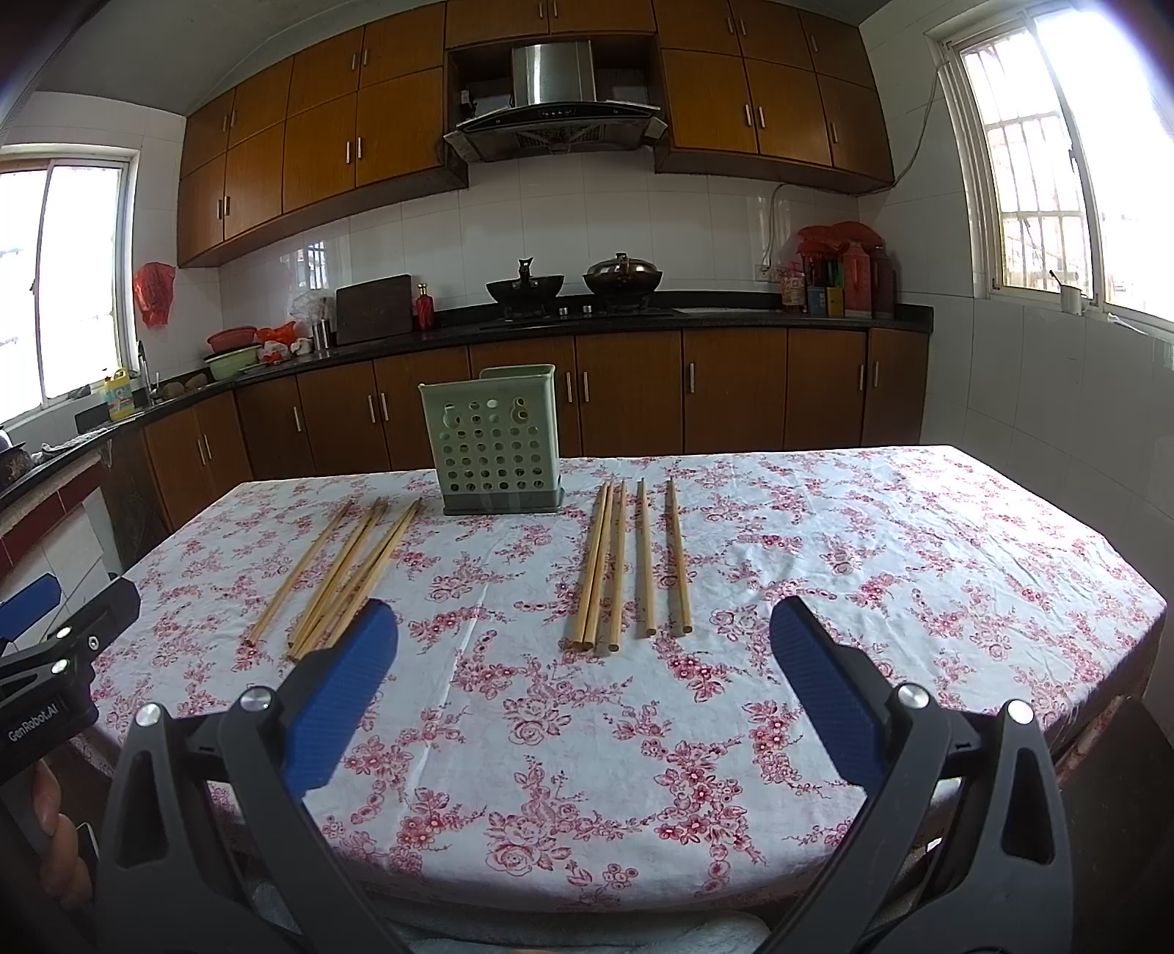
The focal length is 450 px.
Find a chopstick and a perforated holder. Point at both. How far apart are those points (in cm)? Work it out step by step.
Chopstick: at (674, 514), depth ~ 43.9 cm
Perforated holder: at (495, 425), depth ~ 43.5 cm
Offset across the image ~ 19.6 cm
Depth offset = 43.9 - 43.5 = 0.4 cm
Distance = sqrt(offset across the image**2 + depth offset**2) = sqrt(19.6**2 + 0.4**2) = 19.6 cm
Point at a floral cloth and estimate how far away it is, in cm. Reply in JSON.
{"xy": [511, 770], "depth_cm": 19.4}
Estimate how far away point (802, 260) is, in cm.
186.7
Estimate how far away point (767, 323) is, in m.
1.504
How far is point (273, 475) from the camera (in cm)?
169.6
